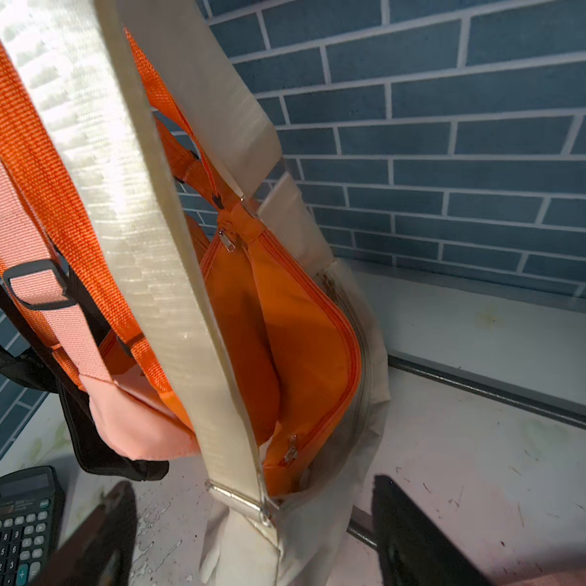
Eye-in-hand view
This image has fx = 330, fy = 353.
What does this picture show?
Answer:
It shows a cluster of colourful bags hanging by their straps over a marked white surface, with a blue brick-patterned wall behind.
How far should the end effector advance along its axis to be level with the long cream strap seen at (120, 213)?
Answer:
I'd say 3.0 centimetres.
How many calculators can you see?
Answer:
There is one calculator.
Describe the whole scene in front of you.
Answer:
Several bags in cream, orange, pink and black hang close together by their straps in front of a blue-grey brick-patterned wall. Below them is a scuffed white surface with a dark calculator at the lower left. Two dark gripper fingers show at the bottom of the view.
